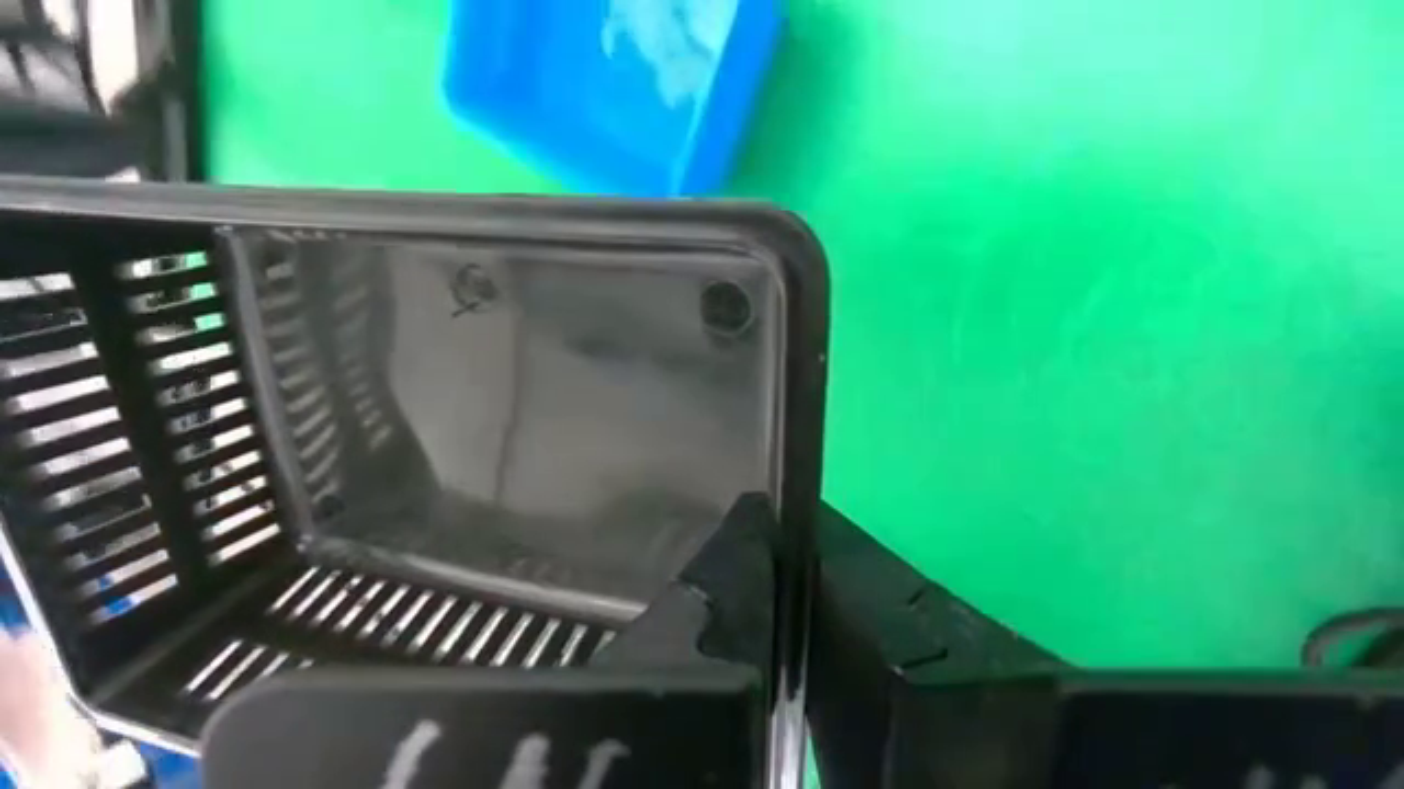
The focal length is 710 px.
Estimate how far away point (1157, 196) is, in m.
0.275
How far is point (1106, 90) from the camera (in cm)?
27.3
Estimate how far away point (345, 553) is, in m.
0.203
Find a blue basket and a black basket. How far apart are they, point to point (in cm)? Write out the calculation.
Blue basket: pixel (606, 86), depth ≈ 37.9 cm
Black basket: pixel (391, 437), depth ≈ 19.4 cm
Gap in the image plane ≈ 18.2 cm
Depth gap = 37.9 − 19.4 = 18.5 cm
Total distance = √(gap in the image plane² + depth gap²) = √(18.2² + 18.5²) = 26.0 cm
